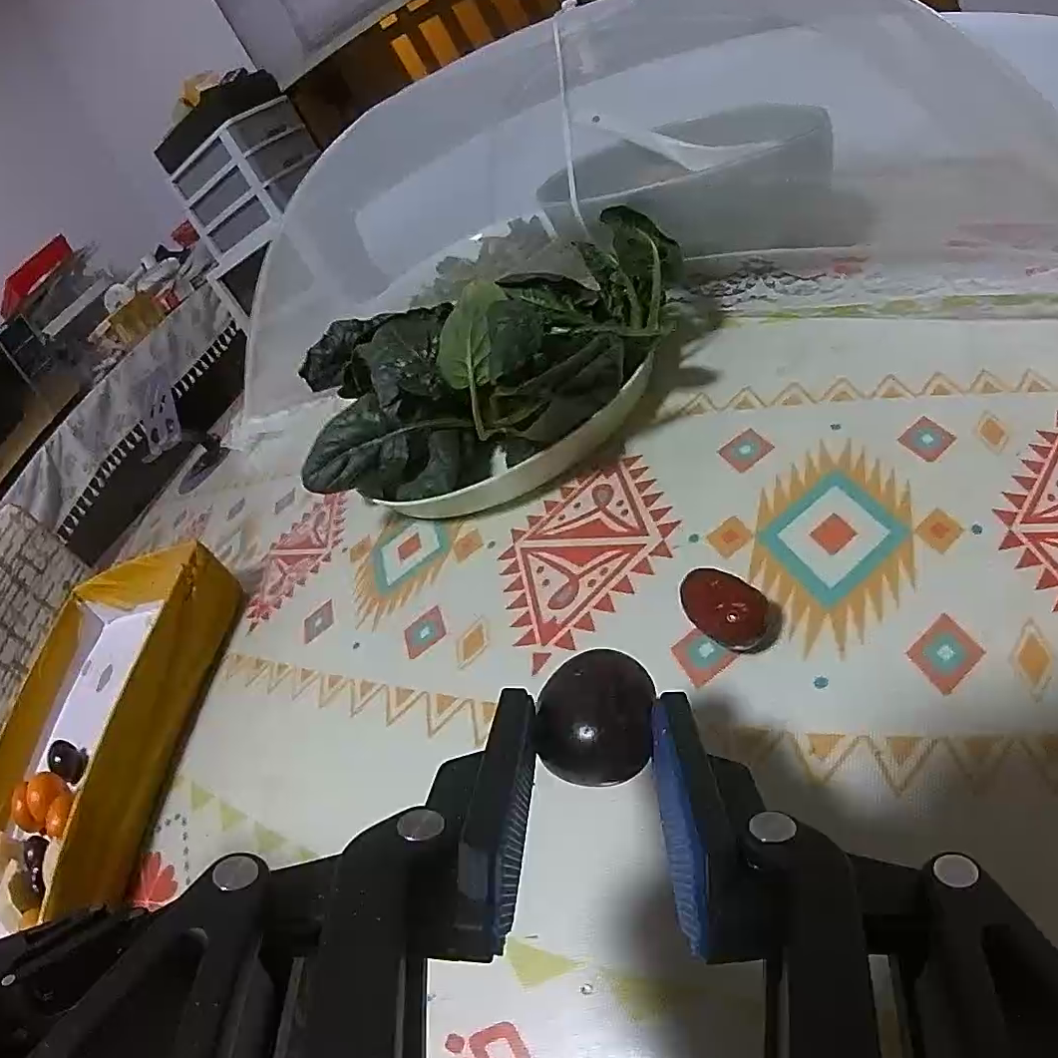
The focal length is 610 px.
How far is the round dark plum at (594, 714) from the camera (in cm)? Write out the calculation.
Physical size ≈ 2.9 cm
Edges: (588, 786), (601, 650)
Apparent size = √((601 − 588)² + (786 − 650)²) = 137 px
Distance = focal length × physical size / apparent size = 610 × 2.9 / 137 = 12.9 cm
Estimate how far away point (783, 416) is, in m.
0.237
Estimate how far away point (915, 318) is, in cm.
24.5
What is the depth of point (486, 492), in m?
0.255
